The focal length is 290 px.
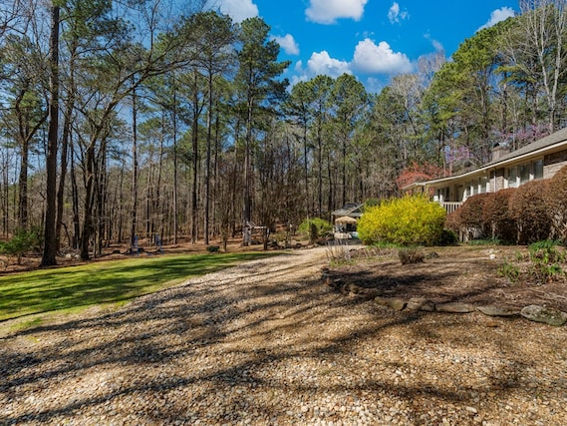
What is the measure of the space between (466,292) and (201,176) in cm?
2997

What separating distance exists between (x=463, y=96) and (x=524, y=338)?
843 inches

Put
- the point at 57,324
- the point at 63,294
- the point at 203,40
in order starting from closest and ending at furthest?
1. the point at 57,324
2. the point at 63,294
3. the point at 203,40

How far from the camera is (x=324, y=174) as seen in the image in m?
34.8

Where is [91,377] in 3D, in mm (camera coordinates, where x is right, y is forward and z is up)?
(-1873, 2770, -1597)

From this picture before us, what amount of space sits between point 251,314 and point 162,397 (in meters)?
1.83

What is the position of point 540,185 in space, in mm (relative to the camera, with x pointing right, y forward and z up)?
(6706, 7646, 730)

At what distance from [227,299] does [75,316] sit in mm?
2266

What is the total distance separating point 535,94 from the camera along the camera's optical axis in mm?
17238

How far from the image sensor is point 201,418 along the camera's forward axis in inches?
83.9

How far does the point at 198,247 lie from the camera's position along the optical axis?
16746mm

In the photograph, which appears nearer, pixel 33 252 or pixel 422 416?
pixel 422 416

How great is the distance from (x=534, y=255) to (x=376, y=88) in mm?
26490

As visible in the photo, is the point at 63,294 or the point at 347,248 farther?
the point at 347,248

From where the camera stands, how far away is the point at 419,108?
24808 mm

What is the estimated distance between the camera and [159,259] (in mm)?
10223

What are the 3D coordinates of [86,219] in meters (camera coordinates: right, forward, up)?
(-7.88, 11.36, -0.28)

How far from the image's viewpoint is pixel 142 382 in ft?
8.60

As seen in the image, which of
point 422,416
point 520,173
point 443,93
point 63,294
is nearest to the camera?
point 422,416

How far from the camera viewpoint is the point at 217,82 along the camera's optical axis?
57.5 feet

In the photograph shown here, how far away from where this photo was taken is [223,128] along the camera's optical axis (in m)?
24.1

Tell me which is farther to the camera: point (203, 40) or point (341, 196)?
point (341, 196)

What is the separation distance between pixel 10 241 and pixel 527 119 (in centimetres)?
2808
